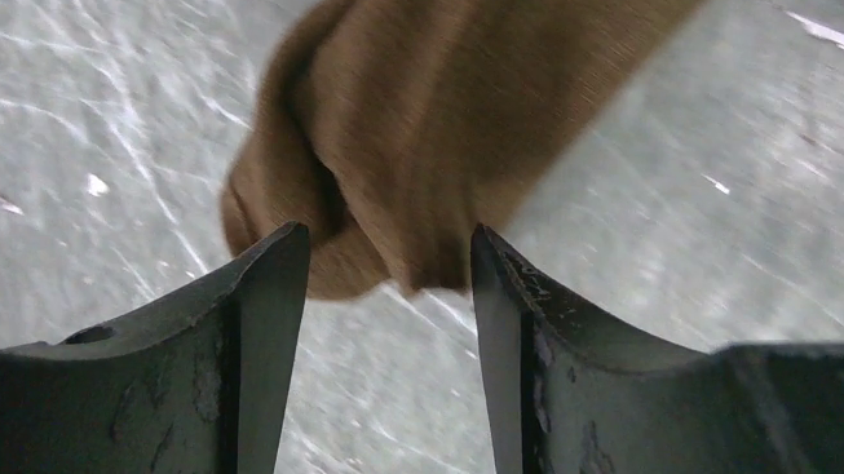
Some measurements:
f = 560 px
Is the brown cloth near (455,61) less than 20 millimetres from where the fingers end?
No.
